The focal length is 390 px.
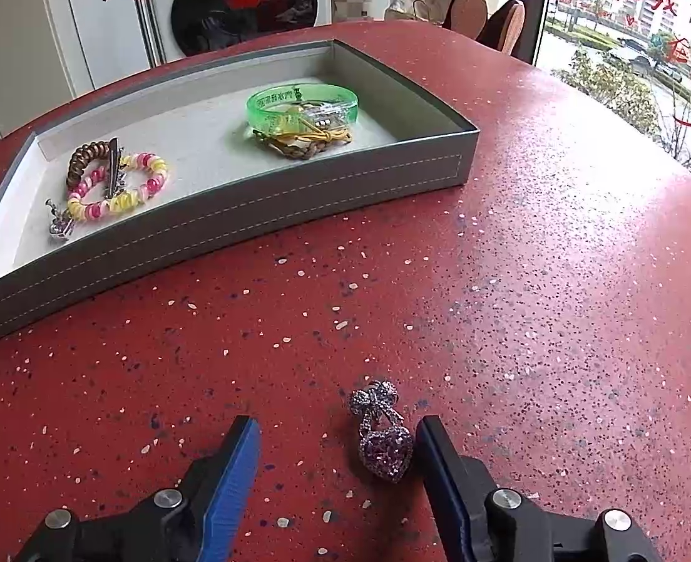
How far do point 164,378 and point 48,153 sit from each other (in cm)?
28.0

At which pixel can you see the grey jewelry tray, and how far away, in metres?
(233,223), 0.170 metres

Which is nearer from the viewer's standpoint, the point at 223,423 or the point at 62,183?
the point at 223,423

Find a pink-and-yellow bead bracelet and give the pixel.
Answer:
[121, 200]

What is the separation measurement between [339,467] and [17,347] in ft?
0.560

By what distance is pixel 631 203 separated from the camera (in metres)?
0.220

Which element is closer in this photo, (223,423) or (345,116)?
(223,423)

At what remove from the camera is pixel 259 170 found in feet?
0.712

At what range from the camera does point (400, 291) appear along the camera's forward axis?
0.163 metres

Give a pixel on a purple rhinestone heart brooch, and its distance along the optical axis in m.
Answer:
[382, 434], 0.115 m

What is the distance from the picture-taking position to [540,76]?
14.96 inches

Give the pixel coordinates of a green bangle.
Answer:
(302,101)

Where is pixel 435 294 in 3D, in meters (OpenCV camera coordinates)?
(0.039, 0.005, 0.163)

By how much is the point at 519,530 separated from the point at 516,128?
29.4 cm

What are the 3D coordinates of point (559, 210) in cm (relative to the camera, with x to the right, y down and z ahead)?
(12.9, -4.6, 20.6)

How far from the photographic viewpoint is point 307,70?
0.324m

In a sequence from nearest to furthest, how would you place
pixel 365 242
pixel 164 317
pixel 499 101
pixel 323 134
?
pixel 164 317, pixel 365 242, pixel 323 134, pixel 499 101

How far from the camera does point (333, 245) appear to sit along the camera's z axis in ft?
0.593

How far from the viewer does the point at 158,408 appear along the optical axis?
0.127 meters

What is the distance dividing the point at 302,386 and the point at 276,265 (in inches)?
2.40

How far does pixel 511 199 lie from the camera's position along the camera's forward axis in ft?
0.686
